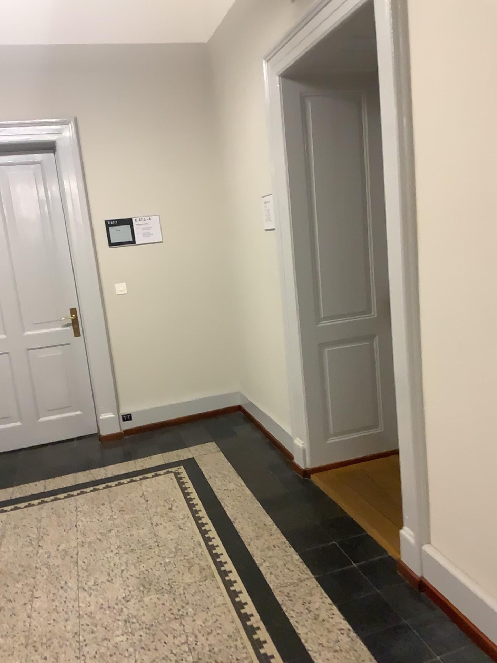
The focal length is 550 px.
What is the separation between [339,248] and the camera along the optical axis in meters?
3.27

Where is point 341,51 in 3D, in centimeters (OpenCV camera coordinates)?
(45, -131, 264)

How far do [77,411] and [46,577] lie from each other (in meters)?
2.05

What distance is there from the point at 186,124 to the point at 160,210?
2.32 ft

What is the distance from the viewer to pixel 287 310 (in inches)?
129

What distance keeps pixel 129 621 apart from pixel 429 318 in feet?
5.58

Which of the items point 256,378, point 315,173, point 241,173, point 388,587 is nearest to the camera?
point 388,587

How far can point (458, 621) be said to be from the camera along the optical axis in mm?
2018

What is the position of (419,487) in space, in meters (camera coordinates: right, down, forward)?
(0.69, 0.65, 2.20)

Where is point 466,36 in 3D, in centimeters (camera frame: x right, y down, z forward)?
(66, -87, 166)

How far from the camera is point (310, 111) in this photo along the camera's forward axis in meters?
3.10

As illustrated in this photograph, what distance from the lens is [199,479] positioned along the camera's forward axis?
351 centimetres

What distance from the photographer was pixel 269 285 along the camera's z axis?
361cm

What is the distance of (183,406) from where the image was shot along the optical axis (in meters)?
4.64

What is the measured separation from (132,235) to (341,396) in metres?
2.10

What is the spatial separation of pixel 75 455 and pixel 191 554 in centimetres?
183

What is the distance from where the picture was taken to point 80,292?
4.40 metres

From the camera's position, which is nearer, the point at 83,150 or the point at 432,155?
the point at 432,155

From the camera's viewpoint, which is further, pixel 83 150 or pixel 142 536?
pixel 83 150

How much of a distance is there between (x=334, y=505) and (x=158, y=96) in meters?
3.26

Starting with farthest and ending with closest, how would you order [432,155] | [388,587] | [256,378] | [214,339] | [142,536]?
[214,339] → [256,378] → [142,536] → [388,587] → [432,155]

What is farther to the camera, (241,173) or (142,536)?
(241,173)

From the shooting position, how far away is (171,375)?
15.1 ft
